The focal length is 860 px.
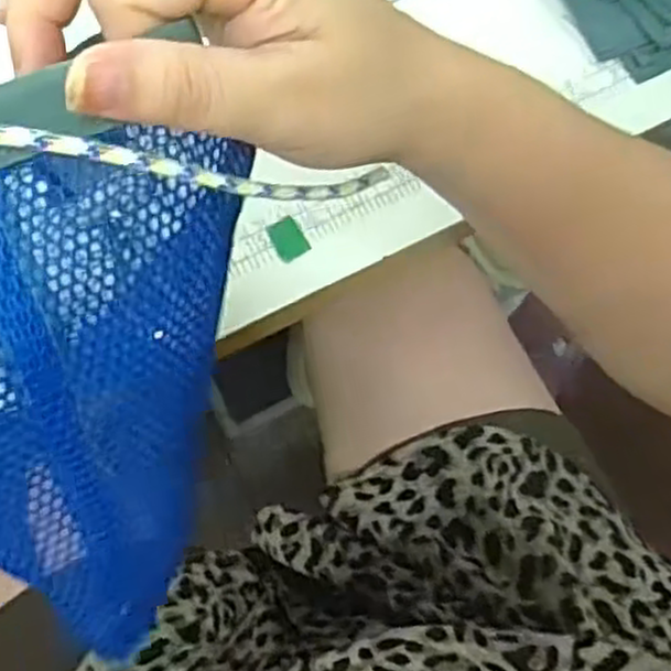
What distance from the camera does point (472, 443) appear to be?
0.546 meters

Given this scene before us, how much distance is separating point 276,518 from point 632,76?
344mm

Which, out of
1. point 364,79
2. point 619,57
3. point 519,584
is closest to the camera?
point 364,79

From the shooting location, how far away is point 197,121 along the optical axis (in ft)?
0.611

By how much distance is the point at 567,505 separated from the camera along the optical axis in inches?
21.76

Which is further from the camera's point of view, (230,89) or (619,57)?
(619,57)

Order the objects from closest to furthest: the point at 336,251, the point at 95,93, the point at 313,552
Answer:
the point at 95,93, the point at 336,251, the point at 313,552

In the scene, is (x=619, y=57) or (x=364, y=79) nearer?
(x=364, y=79)

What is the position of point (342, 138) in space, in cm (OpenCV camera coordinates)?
(0.1, -4.9, 20.8)

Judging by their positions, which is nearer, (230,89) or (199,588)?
(230,89)

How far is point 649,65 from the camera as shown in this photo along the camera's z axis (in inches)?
17.59

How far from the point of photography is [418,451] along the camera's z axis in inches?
21.89

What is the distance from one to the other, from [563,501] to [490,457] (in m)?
0.054

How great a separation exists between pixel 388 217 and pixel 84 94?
240 millimetres

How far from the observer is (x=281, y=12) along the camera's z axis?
19.3 centimetres

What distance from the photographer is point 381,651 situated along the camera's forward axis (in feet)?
1.108

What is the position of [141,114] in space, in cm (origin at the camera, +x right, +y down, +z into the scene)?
(-4.3, -4.9, 18.3)

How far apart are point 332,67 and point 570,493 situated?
1.364 ft

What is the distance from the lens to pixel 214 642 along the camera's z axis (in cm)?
50.4

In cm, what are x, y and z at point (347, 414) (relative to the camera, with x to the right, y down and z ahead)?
(0.6, 5.5, 63.0)

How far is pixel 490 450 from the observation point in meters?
0.542

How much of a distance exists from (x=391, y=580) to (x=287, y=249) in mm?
209
